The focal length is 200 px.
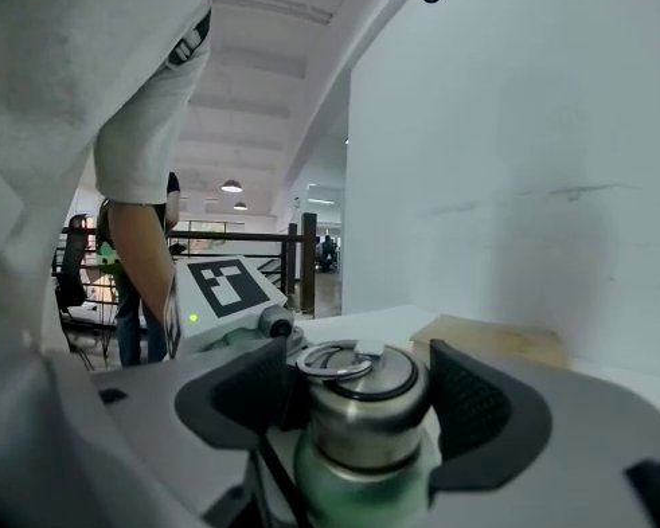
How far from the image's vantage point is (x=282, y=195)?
150.80 inches

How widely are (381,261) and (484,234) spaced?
434 millimetres

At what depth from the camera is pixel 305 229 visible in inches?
88.06

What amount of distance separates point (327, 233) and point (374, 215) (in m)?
3.414

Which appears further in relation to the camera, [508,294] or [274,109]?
[274,109]

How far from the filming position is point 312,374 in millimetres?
77

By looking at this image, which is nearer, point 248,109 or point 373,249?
point 373,249

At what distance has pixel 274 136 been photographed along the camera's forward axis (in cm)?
331.8

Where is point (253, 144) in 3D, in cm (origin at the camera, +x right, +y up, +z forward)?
(-153.4, 225.9, 345.7)

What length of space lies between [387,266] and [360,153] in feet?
1.973

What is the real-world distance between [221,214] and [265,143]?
5.842 feet

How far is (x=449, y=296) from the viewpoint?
471 mm

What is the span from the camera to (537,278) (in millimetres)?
266

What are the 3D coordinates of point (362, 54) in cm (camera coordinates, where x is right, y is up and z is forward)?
(16.6, 132.5, 89.2)

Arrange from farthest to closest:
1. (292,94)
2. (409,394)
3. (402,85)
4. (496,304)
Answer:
(292,94) > (402,85) > (496,304) > (409,394)

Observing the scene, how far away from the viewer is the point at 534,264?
27.1 cm

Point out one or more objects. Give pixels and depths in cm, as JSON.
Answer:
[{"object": "steel lid", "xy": [359, 402], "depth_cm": 6.6}]

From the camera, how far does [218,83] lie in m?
1.983
